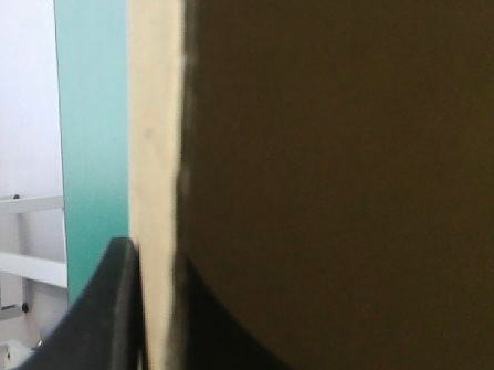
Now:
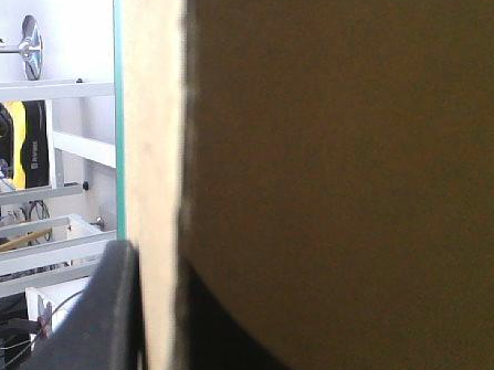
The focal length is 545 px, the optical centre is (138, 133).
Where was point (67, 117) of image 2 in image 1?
[5, 235]
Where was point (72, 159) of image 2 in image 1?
[10, 280]
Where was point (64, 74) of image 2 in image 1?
[0, 191]
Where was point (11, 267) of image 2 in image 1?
out of view
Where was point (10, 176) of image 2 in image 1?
out of view
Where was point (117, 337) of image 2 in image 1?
on the gripper
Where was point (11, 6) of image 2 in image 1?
out of view
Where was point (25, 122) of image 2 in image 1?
out of view
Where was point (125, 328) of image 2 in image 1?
on the gripper
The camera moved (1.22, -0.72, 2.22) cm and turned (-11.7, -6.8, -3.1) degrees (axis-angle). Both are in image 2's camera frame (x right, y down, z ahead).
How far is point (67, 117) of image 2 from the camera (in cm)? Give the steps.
Same point in image 1: (5, 235)
Lens distortion: small
With the camera's turn undone = (5, 235) rotated by (11.7, 6.8, 3.1) degrees = (71, 116)
Disparity in x = 71 - 67 = 4 px, too small to triangulate
Depth ≈ 234.2 cm
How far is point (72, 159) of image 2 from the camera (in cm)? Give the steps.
Same point in image 1: (10, 280)
Lens distortion: small
With the camera's turn undone = (10, 280) rotated by (11.7, 6.8, 3.1) degrees = (75, 158)
Disparity in x = 75 - 72 = 3 px, too small to triangulate
Depth ≈ 247.6 cm
